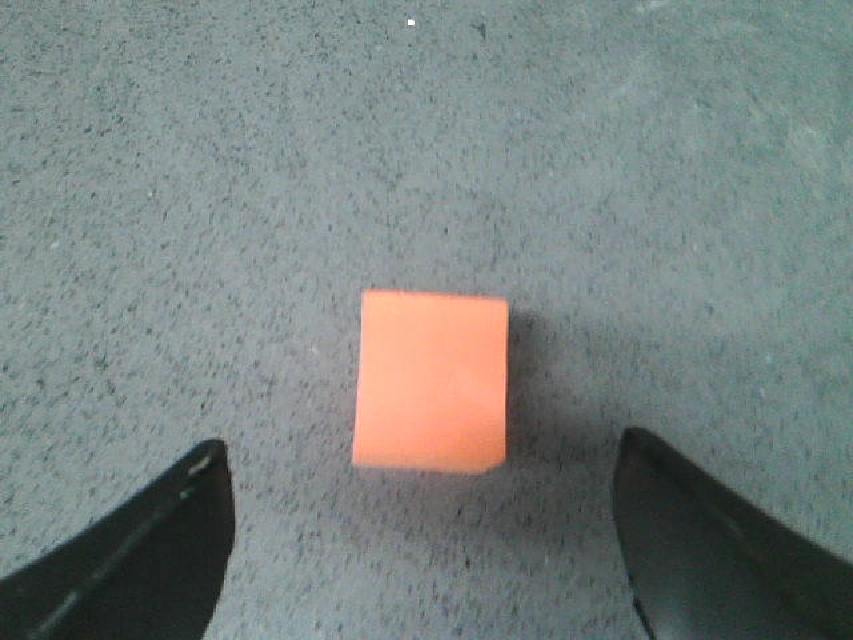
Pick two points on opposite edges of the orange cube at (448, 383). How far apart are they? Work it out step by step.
Physical size ~ 5.7 cm
Edges: (358, 377), (505, 387)
Size in the image = sqrt((505 - 358)**2 + (387 - 377)**2) = 147 px
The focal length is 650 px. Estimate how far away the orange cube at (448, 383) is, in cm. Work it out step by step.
Distance = focal length * physical size / size in the image = 650 * 5.7 / 147 = 25.2 cm
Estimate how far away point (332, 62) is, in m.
0.372
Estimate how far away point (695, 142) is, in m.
0.380
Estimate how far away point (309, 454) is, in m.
0.298
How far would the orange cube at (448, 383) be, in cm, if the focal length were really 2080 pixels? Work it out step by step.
Distance = focal length * physical size / size in the image = 2080 * 5.7 / 147 = 80.7 cm
